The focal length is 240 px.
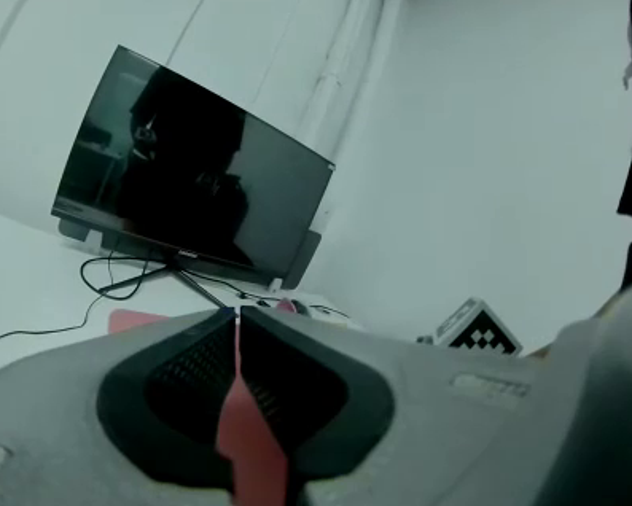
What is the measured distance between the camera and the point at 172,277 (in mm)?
583

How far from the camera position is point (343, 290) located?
3.758ft

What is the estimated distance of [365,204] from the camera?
3.748 feet

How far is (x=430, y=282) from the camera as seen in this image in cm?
93.6

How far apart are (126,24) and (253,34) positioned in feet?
1.366

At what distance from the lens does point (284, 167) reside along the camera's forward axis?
57.9 cm

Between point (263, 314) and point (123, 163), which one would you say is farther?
point (123, 163)

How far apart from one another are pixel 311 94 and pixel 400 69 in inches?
26.08

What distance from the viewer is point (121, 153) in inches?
12.97

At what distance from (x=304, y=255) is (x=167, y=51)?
826 millimetres

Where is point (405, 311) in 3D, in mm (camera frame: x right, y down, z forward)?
(344, 227, 975)

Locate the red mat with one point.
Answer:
(250, 428)

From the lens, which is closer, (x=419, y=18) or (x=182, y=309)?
(x=182, y=309)

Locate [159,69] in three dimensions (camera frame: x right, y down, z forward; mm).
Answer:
(-285, -348, 303)

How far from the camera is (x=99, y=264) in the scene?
0.419 metres

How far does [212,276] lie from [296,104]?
68.5 centimetres

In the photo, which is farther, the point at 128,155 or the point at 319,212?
the point at 319,212

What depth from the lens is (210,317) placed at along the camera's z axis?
99 mm
